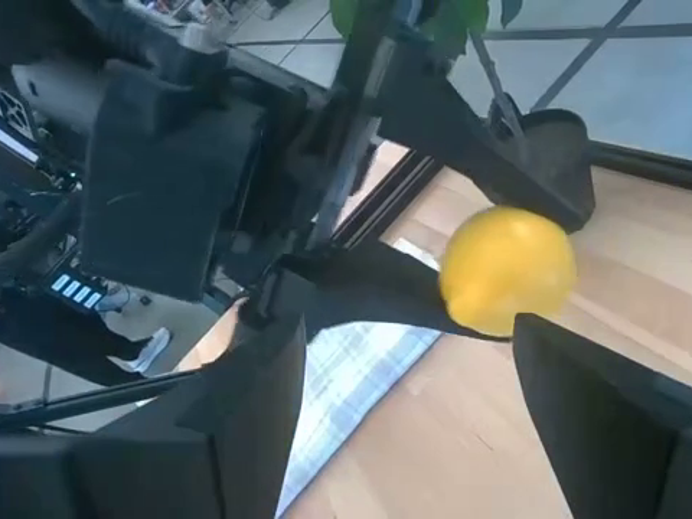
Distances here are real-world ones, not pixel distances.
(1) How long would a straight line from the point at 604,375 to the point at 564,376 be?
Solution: 1.1 centimetres.
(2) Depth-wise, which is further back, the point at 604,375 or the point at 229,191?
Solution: The point at 229,191.
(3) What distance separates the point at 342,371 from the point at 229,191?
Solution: 46.3 centimetres.
